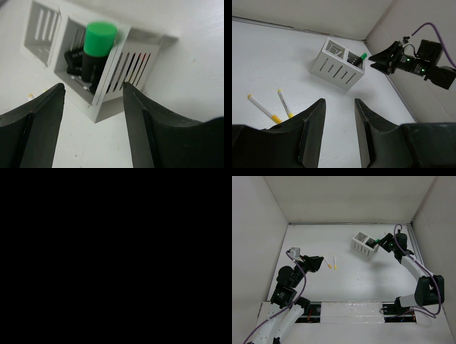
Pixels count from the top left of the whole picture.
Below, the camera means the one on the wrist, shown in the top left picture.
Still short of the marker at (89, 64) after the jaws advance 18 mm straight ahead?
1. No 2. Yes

2

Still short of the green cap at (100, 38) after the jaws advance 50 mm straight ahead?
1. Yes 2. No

2

